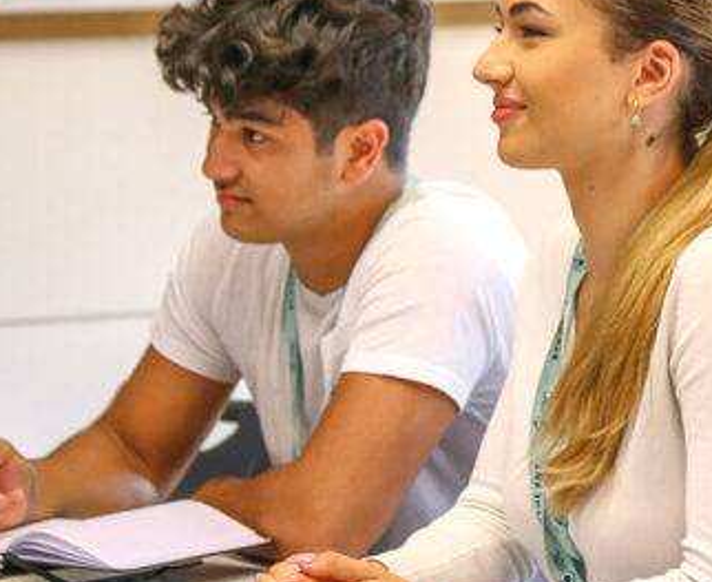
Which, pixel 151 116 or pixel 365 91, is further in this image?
pixel 151 116

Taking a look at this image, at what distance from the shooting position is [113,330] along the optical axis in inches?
288

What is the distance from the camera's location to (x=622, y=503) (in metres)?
3.48

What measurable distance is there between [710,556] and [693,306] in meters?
0.27

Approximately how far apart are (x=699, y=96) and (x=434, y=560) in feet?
1.83

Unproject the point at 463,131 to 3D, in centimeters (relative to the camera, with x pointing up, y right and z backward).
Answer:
(34, 23, -774)

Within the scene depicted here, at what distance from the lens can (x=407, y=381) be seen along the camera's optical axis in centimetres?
441

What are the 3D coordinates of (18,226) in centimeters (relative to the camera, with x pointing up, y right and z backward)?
(12, -65, -715)

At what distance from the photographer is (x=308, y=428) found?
4873 millimetres

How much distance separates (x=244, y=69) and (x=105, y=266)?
107 inches

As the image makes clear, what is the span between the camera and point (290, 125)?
4.64 meters

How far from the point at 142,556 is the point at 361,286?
74 cm

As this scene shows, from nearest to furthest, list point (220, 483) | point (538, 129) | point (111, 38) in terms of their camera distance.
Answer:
1. point (538, 129)
2. point (220, 483)
3. point (111, 38)

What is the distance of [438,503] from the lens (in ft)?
15.5

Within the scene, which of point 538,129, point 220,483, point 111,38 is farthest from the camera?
point 111,38

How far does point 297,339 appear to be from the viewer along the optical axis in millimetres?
4846

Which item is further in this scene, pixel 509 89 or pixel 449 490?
pixel 449 490

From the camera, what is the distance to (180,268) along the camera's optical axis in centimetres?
508

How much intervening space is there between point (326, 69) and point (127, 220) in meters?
2.71

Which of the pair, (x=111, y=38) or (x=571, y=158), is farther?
(x=111, y=38)

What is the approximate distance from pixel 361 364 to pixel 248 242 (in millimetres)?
385

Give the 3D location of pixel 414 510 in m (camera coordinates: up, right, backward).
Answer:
(-0.28, 0.07, -4.67)

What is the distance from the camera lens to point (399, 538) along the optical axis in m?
4.70
